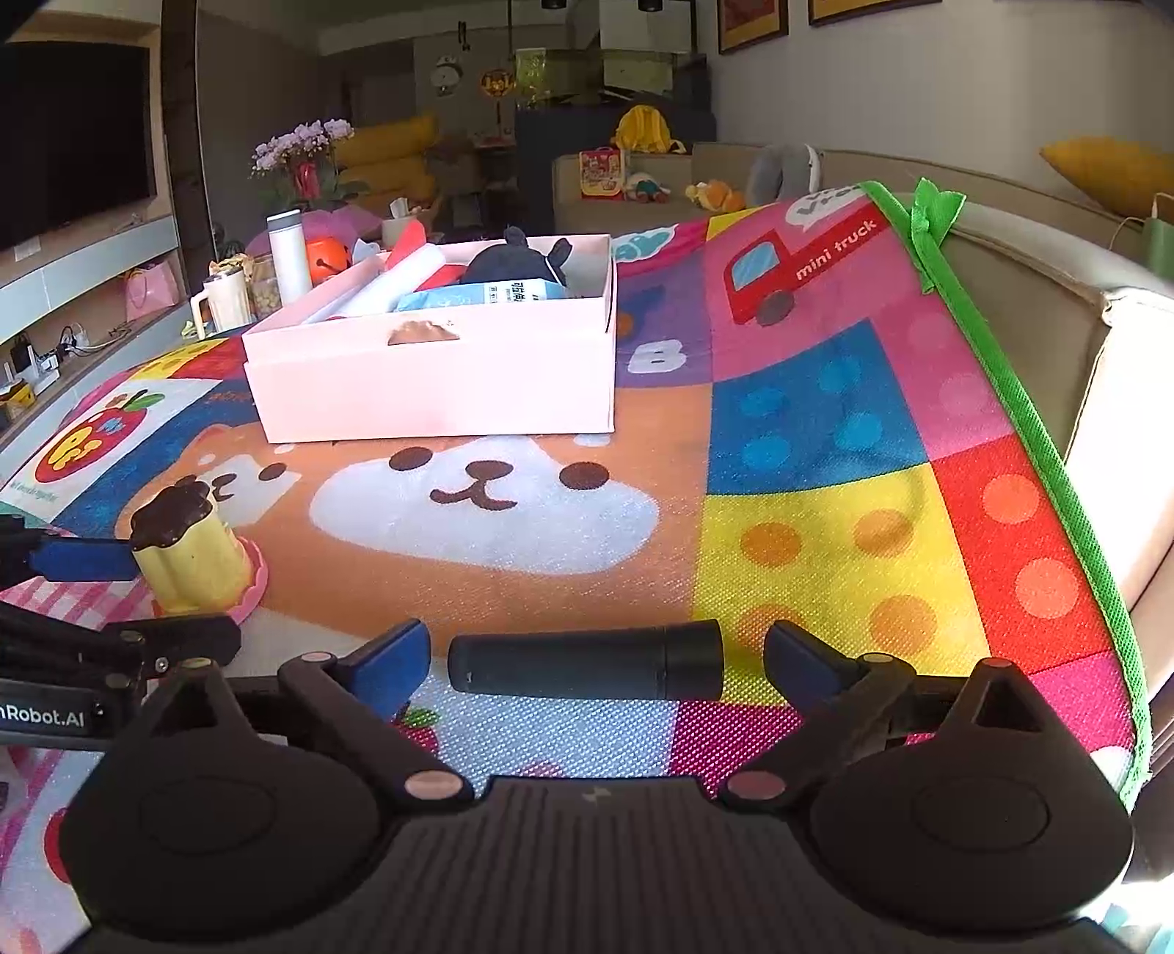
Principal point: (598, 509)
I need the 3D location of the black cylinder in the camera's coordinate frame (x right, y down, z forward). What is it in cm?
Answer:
-0.2, 4.5, 14.3
